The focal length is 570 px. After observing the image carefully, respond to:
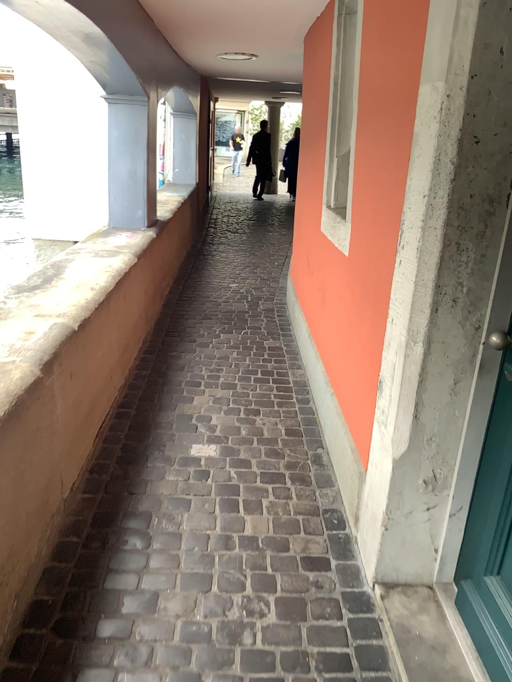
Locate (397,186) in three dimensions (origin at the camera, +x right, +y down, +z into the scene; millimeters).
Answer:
(436, -451, 1741)

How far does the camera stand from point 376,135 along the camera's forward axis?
6.26 ft

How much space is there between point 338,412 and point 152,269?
6.44ft

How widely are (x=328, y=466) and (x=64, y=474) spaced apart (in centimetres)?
101

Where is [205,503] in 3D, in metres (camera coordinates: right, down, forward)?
(-0.19, 0.64, 2.12)

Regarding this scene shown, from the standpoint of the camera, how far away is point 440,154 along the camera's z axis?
54.2 inches

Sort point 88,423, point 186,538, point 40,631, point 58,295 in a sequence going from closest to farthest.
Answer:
point 40,631
point 186,538
point 88,423
point 58,295

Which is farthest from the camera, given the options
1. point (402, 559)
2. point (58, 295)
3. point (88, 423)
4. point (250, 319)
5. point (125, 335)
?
point (250, 319)

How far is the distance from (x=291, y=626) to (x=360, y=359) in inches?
37.9

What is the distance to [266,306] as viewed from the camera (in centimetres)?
452

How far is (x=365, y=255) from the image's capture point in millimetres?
2094

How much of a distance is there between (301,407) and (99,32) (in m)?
2.00

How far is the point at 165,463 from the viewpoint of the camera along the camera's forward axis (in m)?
2.36

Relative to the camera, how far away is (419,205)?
144 centimetres

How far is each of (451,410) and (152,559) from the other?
1049mm

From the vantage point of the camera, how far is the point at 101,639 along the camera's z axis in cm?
155

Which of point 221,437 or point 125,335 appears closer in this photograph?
point 221,437

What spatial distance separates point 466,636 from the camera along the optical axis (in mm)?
1548

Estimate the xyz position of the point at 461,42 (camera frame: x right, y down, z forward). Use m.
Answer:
(0.47, -0.66, 1.28)

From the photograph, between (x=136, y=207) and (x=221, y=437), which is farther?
(x=136, y=207)

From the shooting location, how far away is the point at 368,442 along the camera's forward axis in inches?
81.6

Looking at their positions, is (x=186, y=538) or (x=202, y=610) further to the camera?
(x=186, y=538)

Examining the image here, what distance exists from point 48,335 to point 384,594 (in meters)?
1.38
